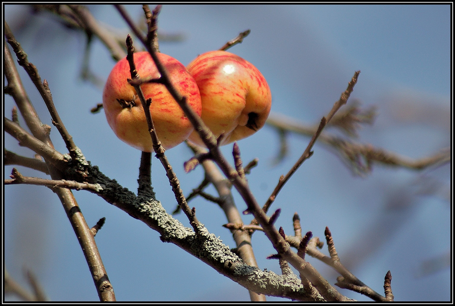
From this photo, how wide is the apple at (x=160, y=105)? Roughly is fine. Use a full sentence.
The apple at (x=160, y=105) is roughly 71mm across.
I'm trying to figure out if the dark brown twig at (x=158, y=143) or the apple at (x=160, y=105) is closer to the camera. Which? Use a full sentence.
Of the dark brown twig at (x=158, y=143) and the apple at (x=160, y=105), the lower depth value goes to the dark brown twig.
